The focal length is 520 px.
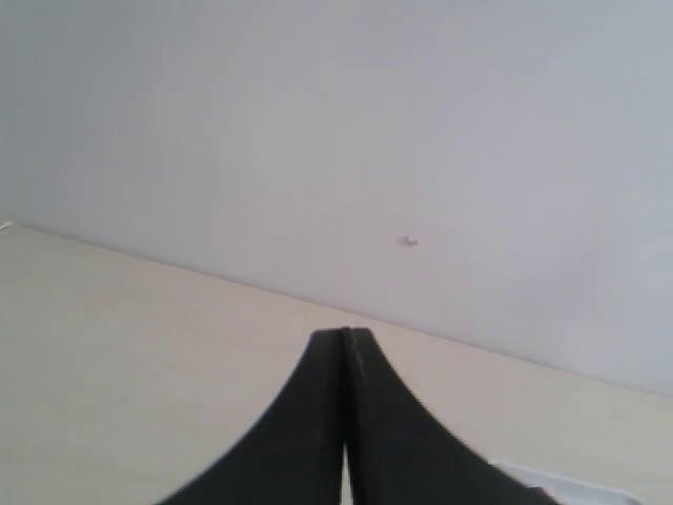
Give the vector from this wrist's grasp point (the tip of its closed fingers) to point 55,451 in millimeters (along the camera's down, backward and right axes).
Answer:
(131, -263, -206)

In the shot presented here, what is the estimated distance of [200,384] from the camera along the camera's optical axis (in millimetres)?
498

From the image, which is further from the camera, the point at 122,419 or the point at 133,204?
the point at 133,204

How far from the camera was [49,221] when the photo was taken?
69.4 centimetres

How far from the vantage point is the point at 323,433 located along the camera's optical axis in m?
0.075

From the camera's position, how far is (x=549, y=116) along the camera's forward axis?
2.073 ft

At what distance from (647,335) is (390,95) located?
505 millimetres

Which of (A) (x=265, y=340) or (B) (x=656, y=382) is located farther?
(B) (x=656, y=382)

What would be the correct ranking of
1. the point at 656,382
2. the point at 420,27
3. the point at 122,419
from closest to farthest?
1. the point at 122,419
2. the point at 420,27
3. the point at 656,382

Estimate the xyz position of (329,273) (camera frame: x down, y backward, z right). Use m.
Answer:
(0.061, -0.717, -0.007)

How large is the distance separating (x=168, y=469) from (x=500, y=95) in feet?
1.716

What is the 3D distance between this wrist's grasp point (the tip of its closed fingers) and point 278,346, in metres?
0.494

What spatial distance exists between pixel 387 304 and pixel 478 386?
163 mm

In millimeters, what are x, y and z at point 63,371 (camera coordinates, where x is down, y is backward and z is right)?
(126, -462, -239)

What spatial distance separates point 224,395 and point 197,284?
0.222 meters

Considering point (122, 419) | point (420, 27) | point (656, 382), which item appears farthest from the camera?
point (656, 382)

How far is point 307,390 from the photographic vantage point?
0.088 metres

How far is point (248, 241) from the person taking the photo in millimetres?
700

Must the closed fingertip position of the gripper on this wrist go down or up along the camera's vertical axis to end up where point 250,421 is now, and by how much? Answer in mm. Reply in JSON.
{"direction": "down", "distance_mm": 142}

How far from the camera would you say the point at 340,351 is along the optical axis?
0.335 ft

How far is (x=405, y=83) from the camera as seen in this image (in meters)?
0.620

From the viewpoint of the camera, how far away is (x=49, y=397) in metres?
0.430

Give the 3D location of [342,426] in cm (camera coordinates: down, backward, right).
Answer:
(3.7, -9.8, 0.1)

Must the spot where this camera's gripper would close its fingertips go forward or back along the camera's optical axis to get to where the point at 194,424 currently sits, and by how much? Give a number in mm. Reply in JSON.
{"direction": "forward", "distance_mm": 327}

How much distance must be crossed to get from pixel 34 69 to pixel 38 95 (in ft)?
0.097

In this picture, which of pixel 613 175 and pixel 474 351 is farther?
pixel 474 351

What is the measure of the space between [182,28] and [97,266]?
1.008 ft
